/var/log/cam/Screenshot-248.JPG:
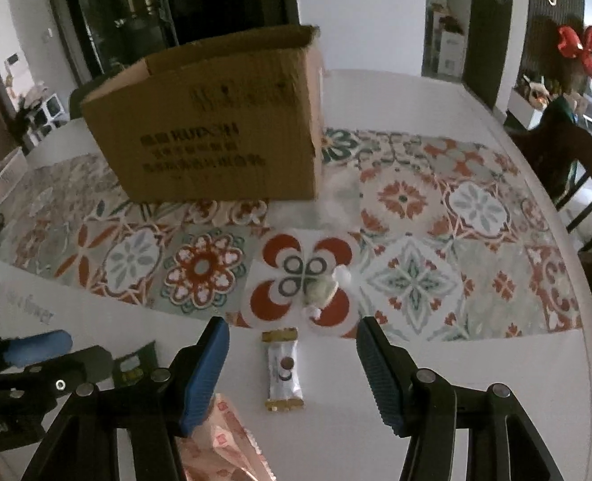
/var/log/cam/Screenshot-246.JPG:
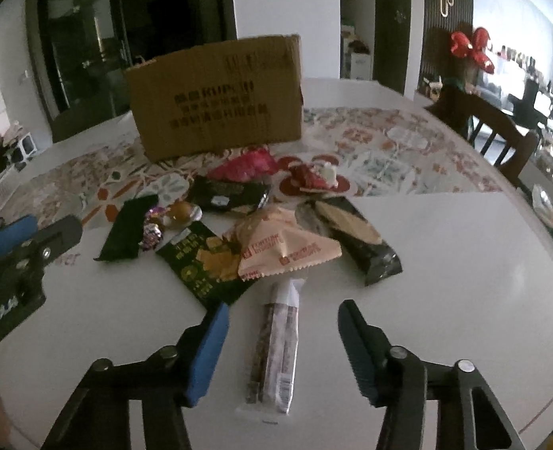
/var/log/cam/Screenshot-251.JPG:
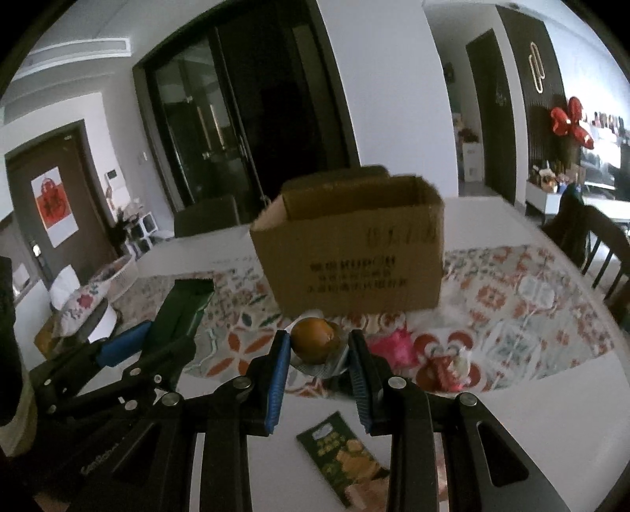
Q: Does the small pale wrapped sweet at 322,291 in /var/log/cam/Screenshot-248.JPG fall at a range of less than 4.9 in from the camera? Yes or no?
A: no
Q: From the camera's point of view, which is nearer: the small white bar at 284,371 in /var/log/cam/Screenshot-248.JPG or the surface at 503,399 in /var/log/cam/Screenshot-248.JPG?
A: the surface at 503,399 in /var/log/cam/Screenshot-248.JPG
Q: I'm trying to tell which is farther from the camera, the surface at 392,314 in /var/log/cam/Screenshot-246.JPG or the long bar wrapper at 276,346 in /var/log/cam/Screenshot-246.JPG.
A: the surface at 392,314 in /var/log/cam/Screenshot-246.JPG
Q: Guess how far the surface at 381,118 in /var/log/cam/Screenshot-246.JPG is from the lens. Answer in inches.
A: 15.9 in
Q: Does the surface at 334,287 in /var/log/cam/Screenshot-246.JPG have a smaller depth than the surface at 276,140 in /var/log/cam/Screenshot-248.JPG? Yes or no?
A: yes
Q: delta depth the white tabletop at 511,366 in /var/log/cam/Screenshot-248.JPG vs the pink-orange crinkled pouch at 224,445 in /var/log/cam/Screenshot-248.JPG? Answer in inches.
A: 1.2 in
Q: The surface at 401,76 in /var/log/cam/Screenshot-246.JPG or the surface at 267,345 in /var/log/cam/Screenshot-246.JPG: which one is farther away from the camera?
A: the surface at 401,76 in /var/log/cam/Screenshot-246.JPG
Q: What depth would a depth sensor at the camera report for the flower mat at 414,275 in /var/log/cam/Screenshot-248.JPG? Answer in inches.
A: 8.3 in
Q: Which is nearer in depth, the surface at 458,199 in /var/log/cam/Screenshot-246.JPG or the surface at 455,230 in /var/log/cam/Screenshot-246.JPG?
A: the surface at 455,230 in /var/log/cam/Screenshot-246.JPG
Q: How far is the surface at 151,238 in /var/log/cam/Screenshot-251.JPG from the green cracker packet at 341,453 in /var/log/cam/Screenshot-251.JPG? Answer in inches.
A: 89.3 in
